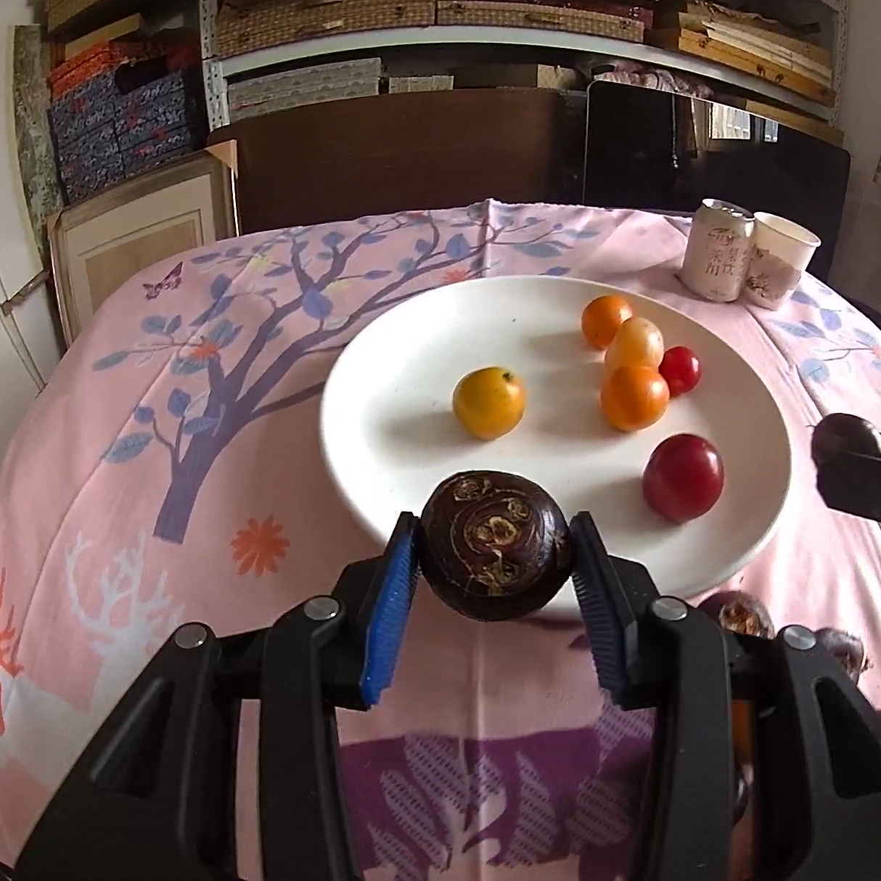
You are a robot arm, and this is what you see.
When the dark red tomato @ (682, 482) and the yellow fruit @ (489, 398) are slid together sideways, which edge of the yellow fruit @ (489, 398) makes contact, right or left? right
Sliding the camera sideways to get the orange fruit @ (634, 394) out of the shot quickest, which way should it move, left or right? left
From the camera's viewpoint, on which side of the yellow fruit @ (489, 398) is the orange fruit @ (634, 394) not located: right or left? left
